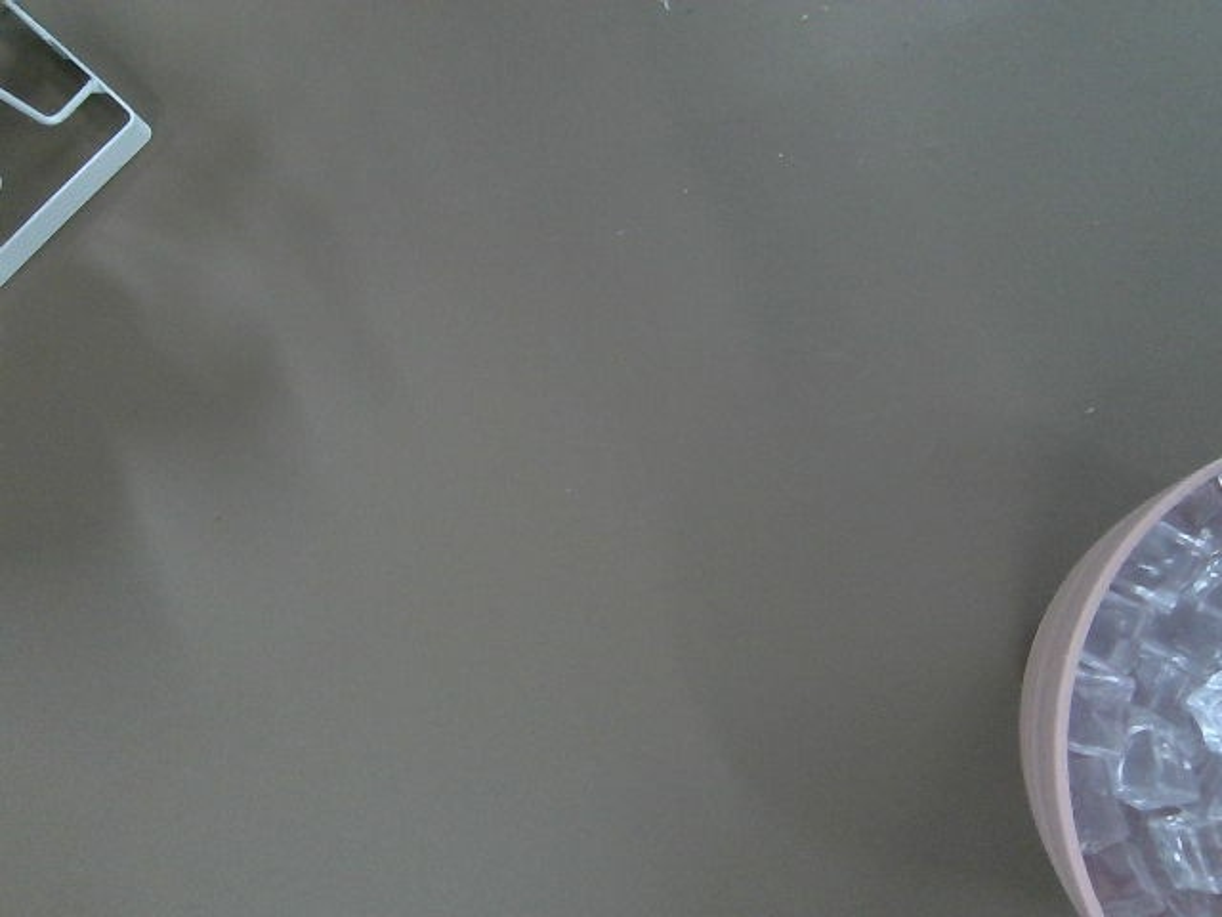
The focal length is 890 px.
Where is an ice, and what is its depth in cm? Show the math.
Position in the image: (1156, 778)
Endpoints: (1158, 717), (1158, 807)
Span in pixels = 807 - 717 = 90 px
Real span ≈ 2.7 cm
Distance = focal length · real span / span in pixels = 890 · 2.7 / 90 = 26.7 cm
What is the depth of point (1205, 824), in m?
0.275
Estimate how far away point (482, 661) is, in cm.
34.3
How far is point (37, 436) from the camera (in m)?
0.356
